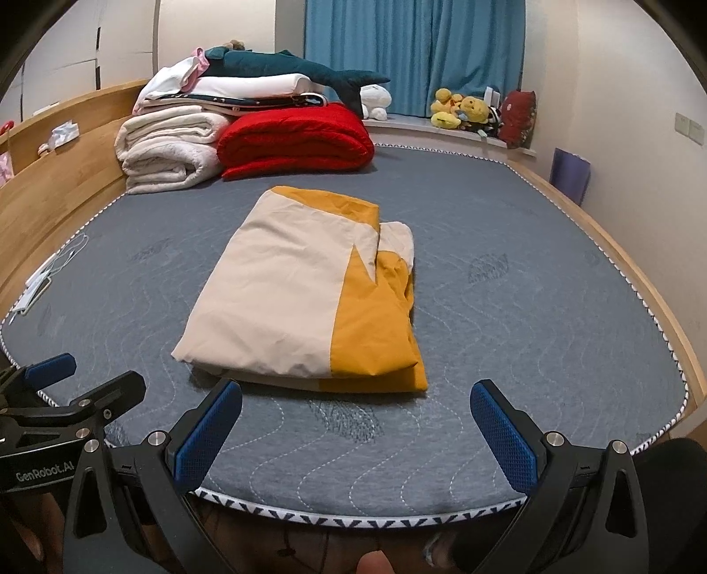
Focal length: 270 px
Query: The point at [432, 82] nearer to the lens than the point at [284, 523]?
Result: no
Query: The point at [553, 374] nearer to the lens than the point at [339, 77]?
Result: yes
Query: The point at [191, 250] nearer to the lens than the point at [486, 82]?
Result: yes
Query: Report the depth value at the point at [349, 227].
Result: 0.427 m
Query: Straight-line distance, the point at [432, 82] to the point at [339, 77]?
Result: 1.156 m
